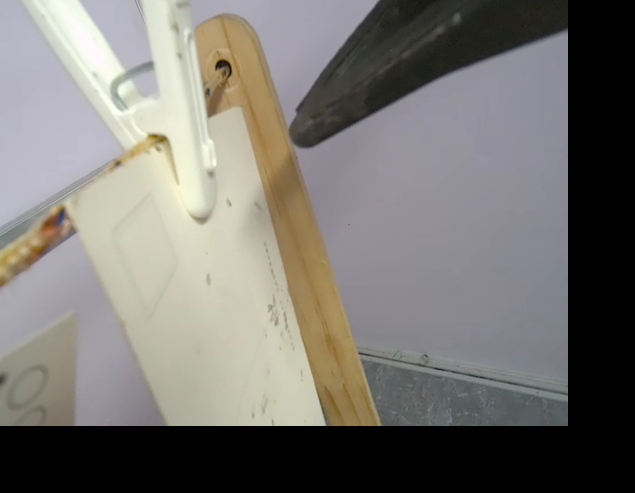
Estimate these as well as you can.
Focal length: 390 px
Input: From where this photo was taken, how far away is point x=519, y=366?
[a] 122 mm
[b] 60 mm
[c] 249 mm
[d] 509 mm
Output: d
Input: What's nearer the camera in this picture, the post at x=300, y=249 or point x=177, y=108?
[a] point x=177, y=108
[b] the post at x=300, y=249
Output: a
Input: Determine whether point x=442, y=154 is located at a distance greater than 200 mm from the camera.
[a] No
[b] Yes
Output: b
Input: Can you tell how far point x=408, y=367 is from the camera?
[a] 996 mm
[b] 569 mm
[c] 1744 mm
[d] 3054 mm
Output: b
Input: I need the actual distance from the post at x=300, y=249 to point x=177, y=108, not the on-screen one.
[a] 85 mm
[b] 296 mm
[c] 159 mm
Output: a
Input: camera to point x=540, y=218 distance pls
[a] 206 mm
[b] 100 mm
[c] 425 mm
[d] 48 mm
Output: c
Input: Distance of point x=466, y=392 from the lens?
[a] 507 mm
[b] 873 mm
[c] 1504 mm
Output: a
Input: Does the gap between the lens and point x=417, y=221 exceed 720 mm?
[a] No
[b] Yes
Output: a
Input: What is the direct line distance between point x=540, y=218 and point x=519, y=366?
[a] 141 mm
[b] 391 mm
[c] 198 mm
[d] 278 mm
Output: c
